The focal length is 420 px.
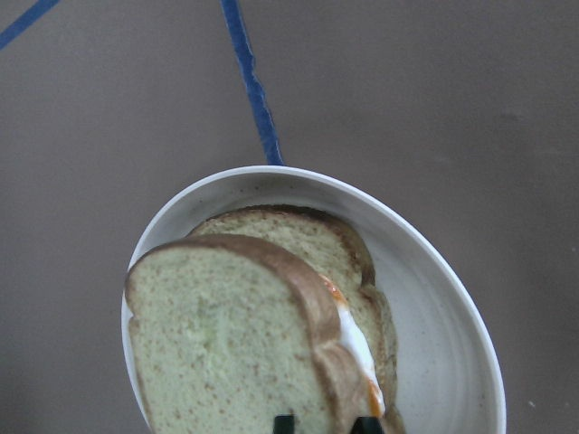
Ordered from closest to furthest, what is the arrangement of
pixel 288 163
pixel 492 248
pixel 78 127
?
1. pixel 492 248
2. pixel 288 163
3. pixel 78 127

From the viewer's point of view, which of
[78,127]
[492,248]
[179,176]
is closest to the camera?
[492,248]

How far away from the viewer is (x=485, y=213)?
0.579ft

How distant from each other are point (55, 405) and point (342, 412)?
0.978 feet

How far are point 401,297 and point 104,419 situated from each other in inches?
9.89

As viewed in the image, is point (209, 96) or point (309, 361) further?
point (209, 96)

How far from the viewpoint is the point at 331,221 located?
18.6 centimetres

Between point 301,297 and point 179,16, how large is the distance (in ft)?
0.574

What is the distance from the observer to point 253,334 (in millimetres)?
154

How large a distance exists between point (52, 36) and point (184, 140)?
0.423ft

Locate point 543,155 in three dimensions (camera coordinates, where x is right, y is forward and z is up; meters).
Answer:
(0.099, 0.164, 0.024)

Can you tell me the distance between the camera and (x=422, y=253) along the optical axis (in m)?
0.189

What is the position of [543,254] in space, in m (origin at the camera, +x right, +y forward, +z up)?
(0.102, 0.169, -0.016)

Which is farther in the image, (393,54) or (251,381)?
(393,54)

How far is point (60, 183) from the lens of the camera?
295mm

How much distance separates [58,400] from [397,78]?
1.146ft

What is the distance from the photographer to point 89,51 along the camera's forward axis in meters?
0.264

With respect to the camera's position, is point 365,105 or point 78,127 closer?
point 365,105

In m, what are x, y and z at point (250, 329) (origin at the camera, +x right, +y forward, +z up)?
(-0.015, 0.154, -0.042)

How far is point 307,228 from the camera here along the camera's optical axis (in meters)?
0.186

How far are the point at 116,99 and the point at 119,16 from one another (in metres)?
0.048

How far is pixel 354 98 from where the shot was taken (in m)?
0.194

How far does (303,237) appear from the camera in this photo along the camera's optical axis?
0.186 metres
